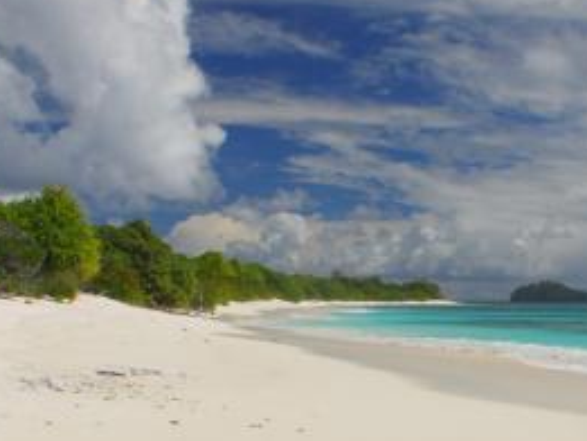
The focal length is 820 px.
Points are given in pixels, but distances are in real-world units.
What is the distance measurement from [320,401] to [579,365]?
1665 cm

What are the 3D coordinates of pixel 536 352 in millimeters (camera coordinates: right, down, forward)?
(11342, 6206, 36696)

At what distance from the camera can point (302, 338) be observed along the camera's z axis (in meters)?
46.5

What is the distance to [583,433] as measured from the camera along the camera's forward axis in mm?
12475

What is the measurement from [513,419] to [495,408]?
1.66 m

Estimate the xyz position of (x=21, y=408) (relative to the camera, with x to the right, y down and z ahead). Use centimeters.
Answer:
(-377, 272, 1226)

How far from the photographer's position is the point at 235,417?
1271 cm

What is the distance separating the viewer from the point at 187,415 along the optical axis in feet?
41.5

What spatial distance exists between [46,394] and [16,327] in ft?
64.2

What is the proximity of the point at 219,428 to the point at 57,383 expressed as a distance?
5.04 m

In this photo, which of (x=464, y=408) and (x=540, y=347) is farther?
(x=540, y=347)

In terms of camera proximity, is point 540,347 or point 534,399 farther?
point 540,347

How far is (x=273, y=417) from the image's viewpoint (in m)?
12.9

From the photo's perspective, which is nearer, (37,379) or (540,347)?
(37,379)

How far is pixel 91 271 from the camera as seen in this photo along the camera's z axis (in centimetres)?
6631

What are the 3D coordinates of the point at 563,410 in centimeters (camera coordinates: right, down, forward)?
(538, 383, 1551)

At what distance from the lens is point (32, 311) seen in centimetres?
4157

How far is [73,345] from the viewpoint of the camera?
83.0 feet

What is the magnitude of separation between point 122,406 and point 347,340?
108 feet

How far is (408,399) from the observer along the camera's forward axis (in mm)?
16697

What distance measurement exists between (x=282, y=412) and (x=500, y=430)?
142 inches
